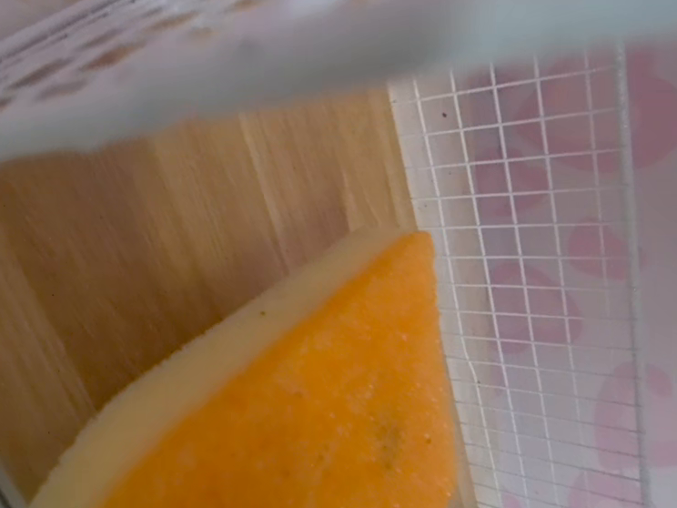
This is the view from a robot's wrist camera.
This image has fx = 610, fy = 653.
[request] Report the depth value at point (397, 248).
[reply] 156 mm
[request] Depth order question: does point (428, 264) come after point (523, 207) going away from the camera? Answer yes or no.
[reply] No
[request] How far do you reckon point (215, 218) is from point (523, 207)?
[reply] 303 mm
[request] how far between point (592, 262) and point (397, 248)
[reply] 290 mm
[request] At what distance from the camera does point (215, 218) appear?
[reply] 150 mm
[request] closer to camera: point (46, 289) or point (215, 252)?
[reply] Point (46, 289)
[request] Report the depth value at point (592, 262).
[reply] 416 mm
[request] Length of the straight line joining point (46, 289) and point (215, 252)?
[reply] 51 mm
